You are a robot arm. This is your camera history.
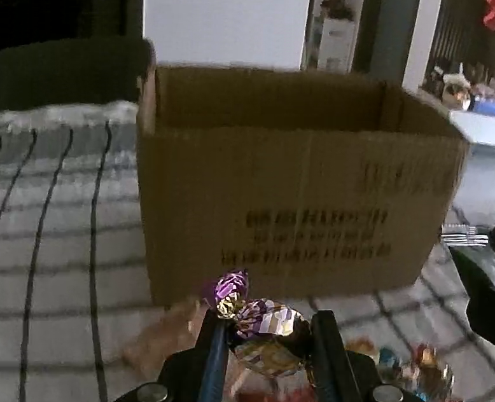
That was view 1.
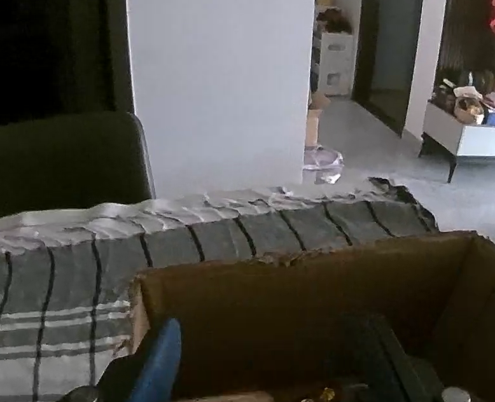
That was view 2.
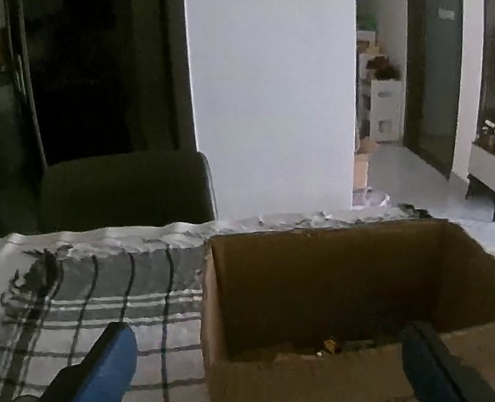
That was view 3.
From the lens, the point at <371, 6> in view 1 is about 120.7 inches away.
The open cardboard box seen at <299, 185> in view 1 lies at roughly 9.5 inches from the camera.
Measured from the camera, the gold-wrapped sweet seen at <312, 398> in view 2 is 11.0 inches away.
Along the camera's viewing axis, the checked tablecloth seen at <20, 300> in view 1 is 11.2 inches out.
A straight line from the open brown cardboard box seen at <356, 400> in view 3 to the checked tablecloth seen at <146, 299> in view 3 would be 13.5 inches long.
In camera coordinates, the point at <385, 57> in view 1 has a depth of 117.2 inches.
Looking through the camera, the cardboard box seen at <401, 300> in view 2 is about 10.2 inches away.
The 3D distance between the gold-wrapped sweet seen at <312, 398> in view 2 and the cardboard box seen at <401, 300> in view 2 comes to 4.2 inches.
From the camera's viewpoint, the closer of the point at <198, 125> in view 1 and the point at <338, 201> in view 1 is the point at <338, 201> in view 1.
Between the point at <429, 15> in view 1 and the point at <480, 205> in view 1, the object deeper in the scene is the point at <429, 15> in view 1.
